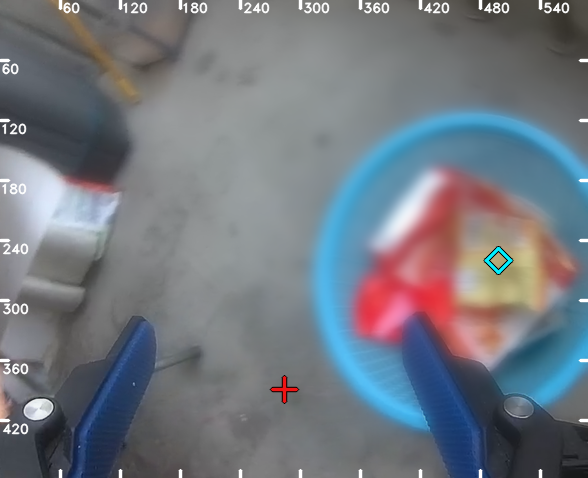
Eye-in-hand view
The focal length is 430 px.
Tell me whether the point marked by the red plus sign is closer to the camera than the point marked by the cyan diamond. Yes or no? no
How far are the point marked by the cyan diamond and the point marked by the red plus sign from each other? ~41 cm
